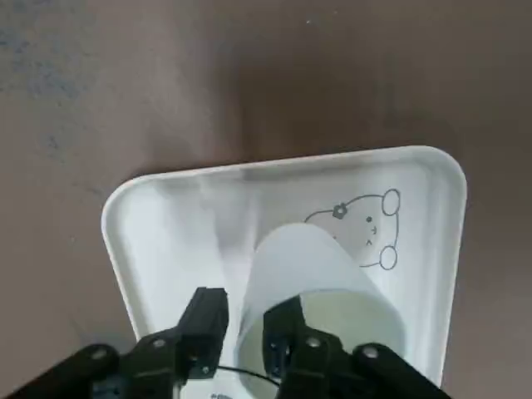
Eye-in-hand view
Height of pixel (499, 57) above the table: 0.0 cm
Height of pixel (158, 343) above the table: 11.1 cm
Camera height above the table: 18.9 cm
